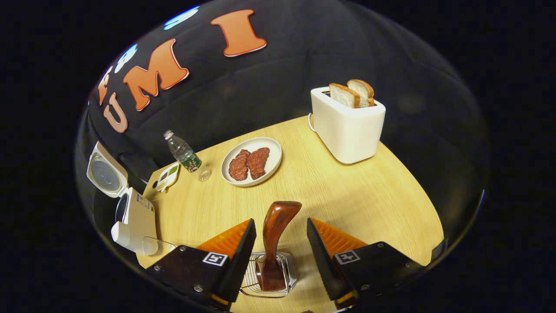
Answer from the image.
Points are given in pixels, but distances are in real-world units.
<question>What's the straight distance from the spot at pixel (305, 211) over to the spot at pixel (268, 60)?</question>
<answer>55.5 centimetres</answer>
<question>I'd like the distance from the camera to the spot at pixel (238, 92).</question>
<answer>46.8 centimetres</answer>
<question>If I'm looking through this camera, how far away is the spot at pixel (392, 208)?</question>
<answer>20.1 centimetres</answer>
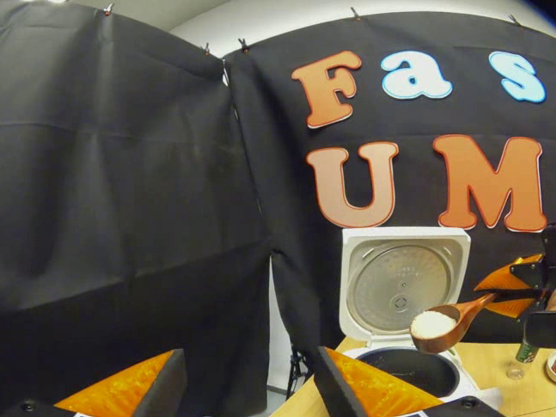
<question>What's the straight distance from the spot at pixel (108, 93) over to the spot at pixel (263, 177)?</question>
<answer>70.5 centimetres</answer>
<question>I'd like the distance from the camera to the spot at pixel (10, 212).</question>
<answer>34.9 centimetres</answer>
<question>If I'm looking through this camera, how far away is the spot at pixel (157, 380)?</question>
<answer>9.1 centimetres</answer>
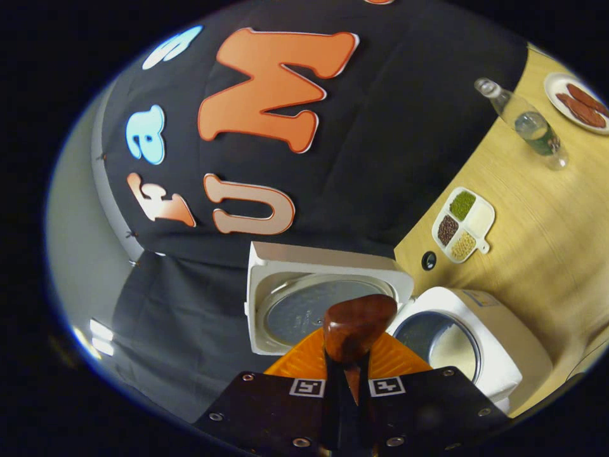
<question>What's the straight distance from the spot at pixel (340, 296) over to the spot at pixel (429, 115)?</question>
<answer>45.3 centimetres</answer>
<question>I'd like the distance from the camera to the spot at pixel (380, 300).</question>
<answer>8.5 centimetres</answer>
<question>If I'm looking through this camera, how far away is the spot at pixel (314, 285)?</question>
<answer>21.7 centimetres</answer>
